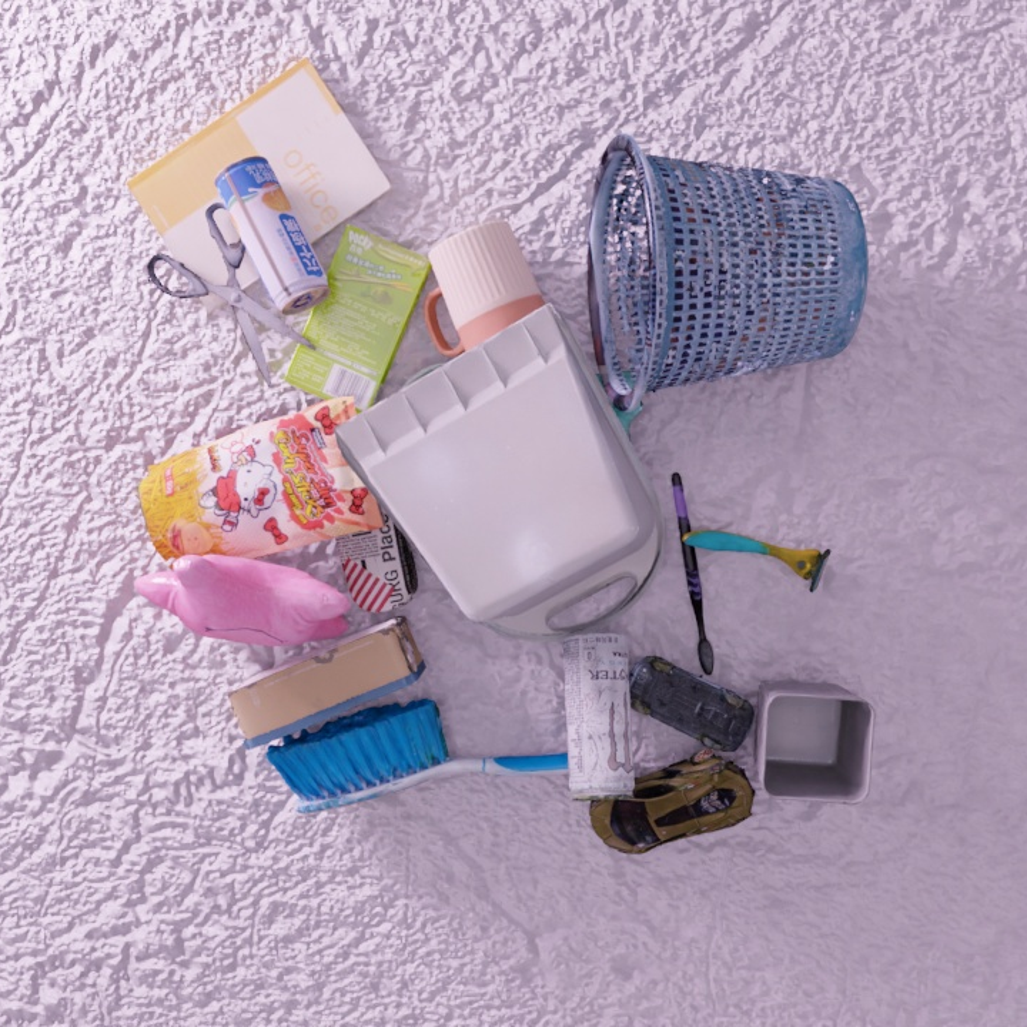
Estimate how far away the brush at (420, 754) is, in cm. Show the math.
Edge pixels: (297, 798), (567, 754)
True size across the line of sight ≈ 25.1 cm
Size in pixels = sqrt((567 - 297)^2 + (798 - 754)^2) = 274 px
Focal length ≈ 1310 px
Depth = focal length * true size / size in pixels = 1310 * 25.1 / 274 = 120.0 cm
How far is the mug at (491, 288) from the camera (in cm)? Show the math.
Edge pixels: (424, 320), (531, 270)
True size across the line of sight ≈ 10.5 cm
Size in pixels = sqrt((531 - 424)^2 + (320 - 270)^2) = 118 px
Depth = focal length * true size / size in pixels = 1310 * 10.5 / 118 = 116.6 cm
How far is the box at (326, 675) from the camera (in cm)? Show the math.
Edge pixels: (238, 722), (417, 644)
True size across the line of sight ≈ 17.6 cm
Size in pixels = sqrt((417 - 238)^2 + (722 - 644)^2) = 195 px
Depth = focal length * true size / size in pixels = 1310 * 17.6 / 195 = 118.2 cm
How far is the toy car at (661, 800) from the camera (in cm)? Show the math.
Edge pixels: (596, 835), (744, 771)
True size across the line of sight ≈ 14.5 cm
Size in pixels = sqrt((744 - 596)^2 + (835 - 771)^2) = 161 px
Depth = focal length * true size / size in pixels = 1310 * 14.5 / 161 = 118.0 cm
